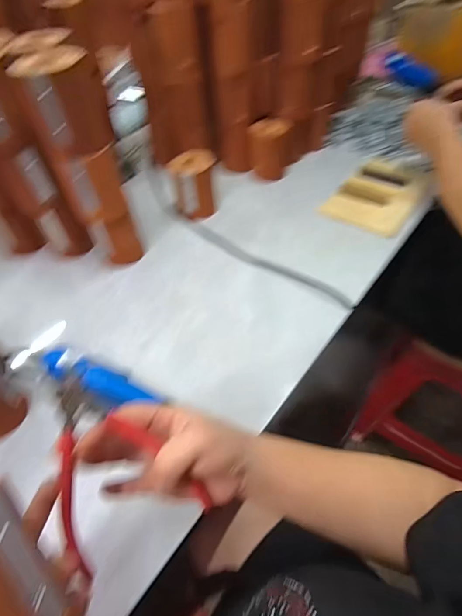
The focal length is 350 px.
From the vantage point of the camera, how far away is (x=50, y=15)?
69.4 cm

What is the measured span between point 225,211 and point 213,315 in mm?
249

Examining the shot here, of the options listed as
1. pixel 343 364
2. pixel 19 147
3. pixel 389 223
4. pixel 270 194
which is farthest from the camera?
pixel 343 364

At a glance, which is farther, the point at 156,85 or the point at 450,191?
the point at 156,85

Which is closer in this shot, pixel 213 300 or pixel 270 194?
pixel 213 300

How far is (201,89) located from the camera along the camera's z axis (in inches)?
26.23

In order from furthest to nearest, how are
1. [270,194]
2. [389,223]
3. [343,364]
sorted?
[343,364]
[270,194]
[389,223]

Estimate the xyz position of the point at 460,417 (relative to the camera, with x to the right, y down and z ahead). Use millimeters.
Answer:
(706, 337, 1075)

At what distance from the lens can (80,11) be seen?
72.6cm

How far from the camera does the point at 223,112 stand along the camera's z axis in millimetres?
697

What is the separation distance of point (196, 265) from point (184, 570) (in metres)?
0.465

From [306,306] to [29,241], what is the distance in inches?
19.59

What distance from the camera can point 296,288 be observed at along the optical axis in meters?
0.555

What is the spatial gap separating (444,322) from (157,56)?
2.391 ft

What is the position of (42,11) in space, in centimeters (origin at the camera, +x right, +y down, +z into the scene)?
(-37.4, -58.7, 69.1)

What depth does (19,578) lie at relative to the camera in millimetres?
181

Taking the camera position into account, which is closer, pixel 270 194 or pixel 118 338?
pixel 118 338

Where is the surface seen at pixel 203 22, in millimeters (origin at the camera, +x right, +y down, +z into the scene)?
(-47, -483, 591)

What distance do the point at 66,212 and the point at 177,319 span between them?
0.247 metres

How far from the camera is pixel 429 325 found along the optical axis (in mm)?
709

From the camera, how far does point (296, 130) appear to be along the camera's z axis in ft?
2.437

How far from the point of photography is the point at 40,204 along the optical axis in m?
0.544

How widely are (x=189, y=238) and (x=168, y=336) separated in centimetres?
21.4
